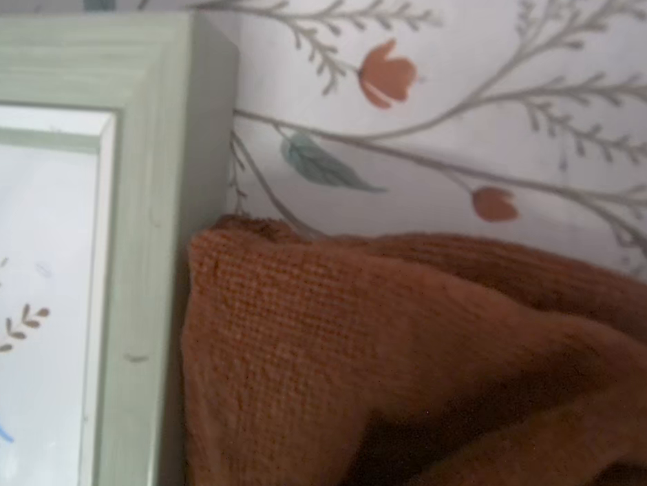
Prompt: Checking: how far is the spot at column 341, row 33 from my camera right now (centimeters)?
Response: Looks like 10 cm.

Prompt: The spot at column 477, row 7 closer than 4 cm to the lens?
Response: No

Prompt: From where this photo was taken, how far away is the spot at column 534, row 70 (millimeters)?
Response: Estimated at 91 mm.

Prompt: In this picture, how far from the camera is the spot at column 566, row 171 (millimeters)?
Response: Maybe 90 mm.

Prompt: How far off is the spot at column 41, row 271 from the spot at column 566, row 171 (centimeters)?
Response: Roughly 12 cm.

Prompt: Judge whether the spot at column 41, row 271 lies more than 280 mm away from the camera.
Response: No

